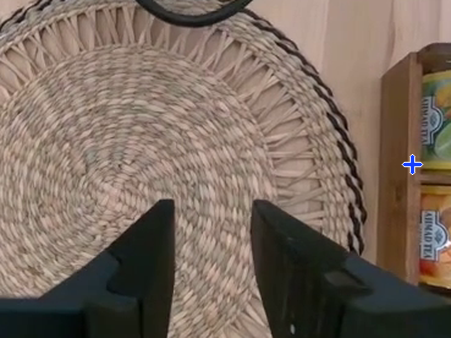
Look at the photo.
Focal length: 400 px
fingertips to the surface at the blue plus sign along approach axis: 14.0 centimetres
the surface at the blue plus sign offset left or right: right 14.5 centimetres
